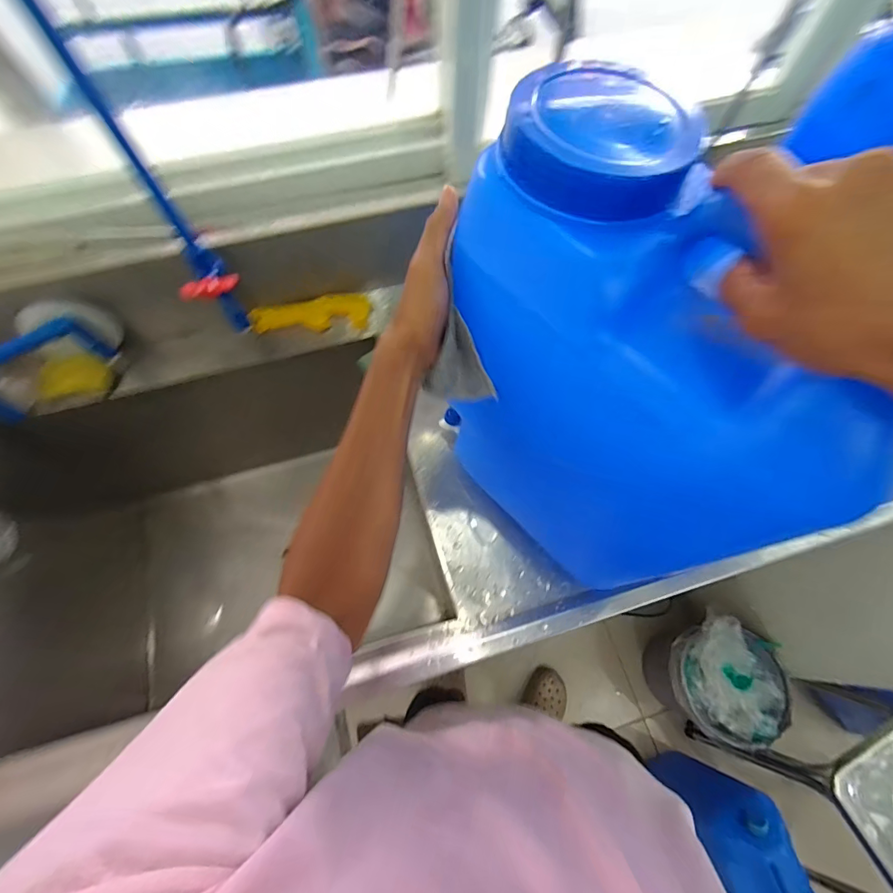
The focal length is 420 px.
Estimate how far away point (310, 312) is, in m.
0.667
